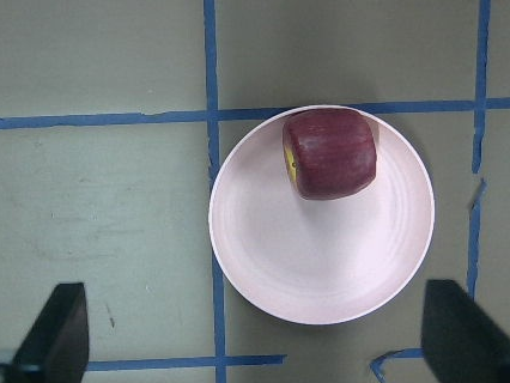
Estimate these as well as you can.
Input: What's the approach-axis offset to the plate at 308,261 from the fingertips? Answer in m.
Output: about 0.346 meters
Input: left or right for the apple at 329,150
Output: right
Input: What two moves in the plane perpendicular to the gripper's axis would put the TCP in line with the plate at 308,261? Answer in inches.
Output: right 2.7 inches, down 5.1 inches
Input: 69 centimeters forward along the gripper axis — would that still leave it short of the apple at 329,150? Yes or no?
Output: no
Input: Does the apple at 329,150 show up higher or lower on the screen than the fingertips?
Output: higher
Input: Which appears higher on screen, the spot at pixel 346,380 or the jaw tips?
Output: the jaw tips
